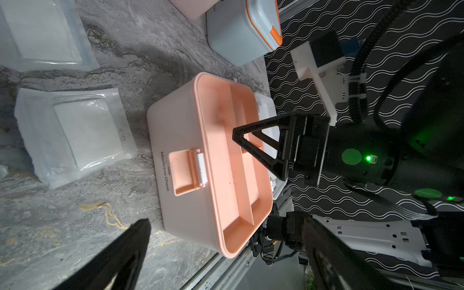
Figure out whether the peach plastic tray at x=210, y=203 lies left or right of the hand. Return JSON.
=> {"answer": "left"}
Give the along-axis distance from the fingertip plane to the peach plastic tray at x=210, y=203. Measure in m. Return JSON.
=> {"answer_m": 0.072}
